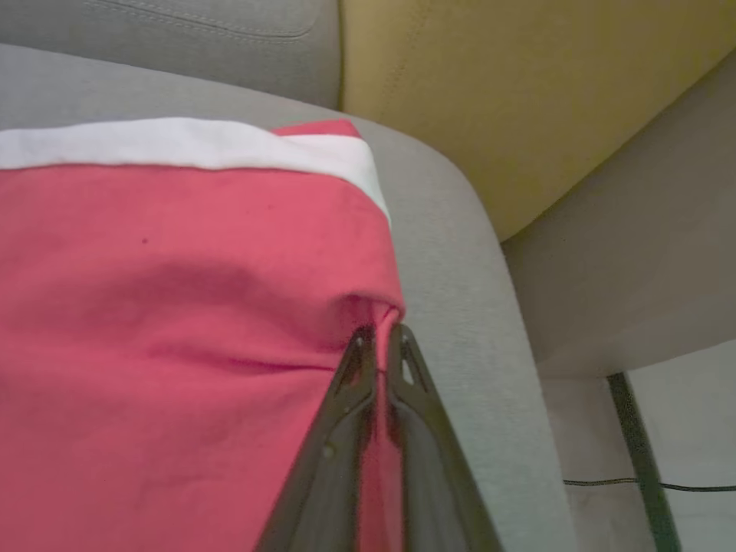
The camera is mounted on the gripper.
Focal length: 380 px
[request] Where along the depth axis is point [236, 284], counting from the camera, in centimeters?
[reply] The depth is 16.2 cm.
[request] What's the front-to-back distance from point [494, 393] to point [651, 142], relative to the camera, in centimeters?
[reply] 18.2 cm farther.
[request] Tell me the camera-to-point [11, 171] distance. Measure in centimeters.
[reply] Looks like 19.2 cm.
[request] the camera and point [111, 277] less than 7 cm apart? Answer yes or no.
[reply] No.
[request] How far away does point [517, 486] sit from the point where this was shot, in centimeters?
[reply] Looks like 18.9 cm.
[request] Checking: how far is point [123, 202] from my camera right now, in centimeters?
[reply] Roughly 18.9 cm from the viewpoint.
